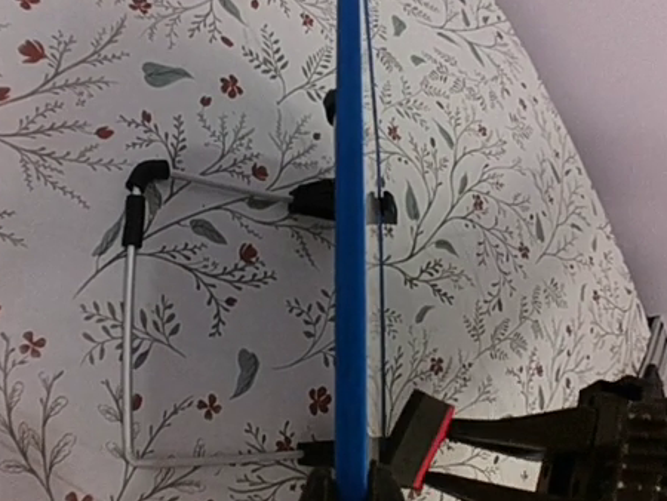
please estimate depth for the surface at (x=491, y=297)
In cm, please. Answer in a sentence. The surface at (x=491, y=297) lies at roughly 41.1 cm from the camera.
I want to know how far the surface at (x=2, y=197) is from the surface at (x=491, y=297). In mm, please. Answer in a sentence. From the surface at (x=2, y=197) to the surface at (x=491, y=297) it is 362 mm.
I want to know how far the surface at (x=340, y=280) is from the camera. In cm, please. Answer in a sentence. The surface at (x=340, y=280) has a depth from the camera of 9.2 cm.
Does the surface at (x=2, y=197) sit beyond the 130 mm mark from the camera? yes
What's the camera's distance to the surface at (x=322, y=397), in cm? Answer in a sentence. Seen from the camera, the surface at (x=322, y=397) lies at a depth of 28.6 cm.
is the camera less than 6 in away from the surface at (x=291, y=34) no
